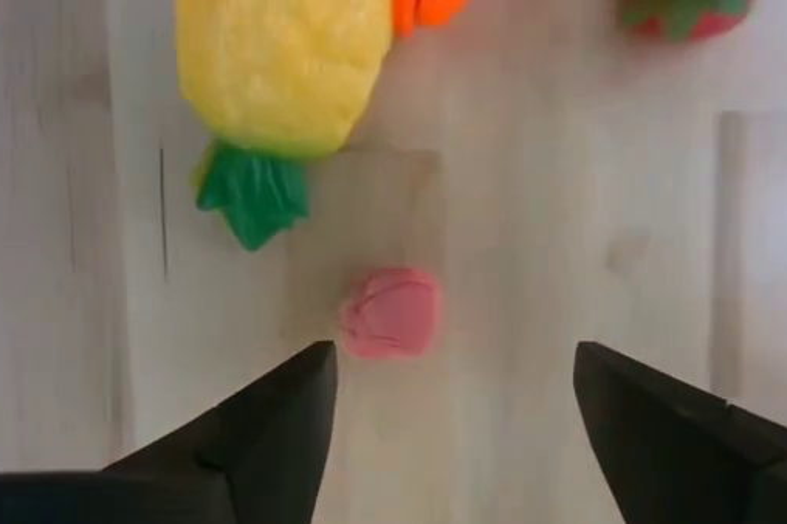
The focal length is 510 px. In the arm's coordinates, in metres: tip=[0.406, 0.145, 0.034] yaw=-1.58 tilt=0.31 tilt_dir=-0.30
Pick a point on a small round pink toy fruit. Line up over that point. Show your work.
Small round pink toy fruit: at (391, 310)
Spot straight below the gripper: (444, 331)
Offset right in the picture ≈ -0.017 m
Offset up in the picture ≈ 0.008 m
Picture right, in the arm's axes = (cos(yaw), sin(yaw)) = (cos(-1.58), sin(-1.58)) = (-0.009, -1.000)
Picture up, in the arm's axes = (-sin(yaw), cos(yaw)) = (1.000, -0.009)
Move = offset right · picture right + offset up · picture up = -0.017 · (-0.009, -1.000) + 0.008 · (1.000, -0.009) = (0.008, 0.017) m
Goal = tip + move = (0.406, 0.145) + (0.008, 0.017) = (0.414, 0.162) m
Distance to move = √(0.008² + 0.017²) = 0.019 m
Already lined up (within 0.02 m)? 0.019 < 0.02, so yes
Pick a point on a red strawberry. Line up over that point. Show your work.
Red strawberry: at (683, 28)
Spot straight below the gripper: (444, 331)
Offset right in the picture ≈ 0.059 m
Offset up in the picture ≈ 0.083 m
Picture right, in the arm's axes = (cos(yaw), sin(yaw)) = (cos(-1.58), sin(-1.58)) = (-0.009, -1.000)
Picture up, in the arm's axes = (-sin(yaw), cos(yaw)) = (1.000, -0.009)
Move = offset right · picture right + offset up · picture up = 0.059 · (-0.009, -1.000) + 0.083 · (1.000, -0.009) = (0.082, -0.060) m
Goal = tip + move = (0.406, 0.145) + (0.082, -0.060) = (0.488, 0.085) m
Distance to move = √(0.082² + (-0.060)²) = 0.102 m
Already lined up (within 0.02 m)? 0.102 ≥ 0.02, so no
